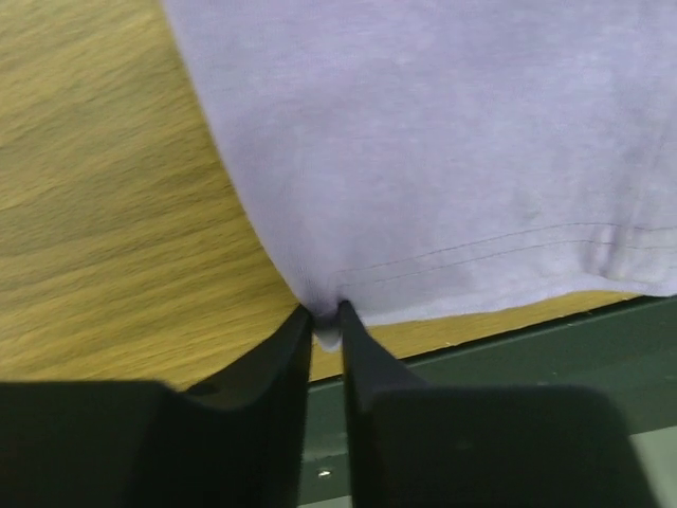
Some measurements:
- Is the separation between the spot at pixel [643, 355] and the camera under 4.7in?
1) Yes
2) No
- 2
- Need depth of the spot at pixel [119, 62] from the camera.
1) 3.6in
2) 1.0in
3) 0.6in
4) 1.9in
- 1
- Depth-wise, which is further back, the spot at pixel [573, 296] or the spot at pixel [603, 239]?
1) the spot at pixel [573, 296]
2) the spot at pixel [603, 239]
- 1
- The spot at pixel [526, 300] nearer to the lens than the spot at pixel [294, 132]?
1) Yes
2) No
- 2
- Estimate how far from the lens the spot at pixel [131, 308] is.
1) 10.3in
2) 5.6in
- 2
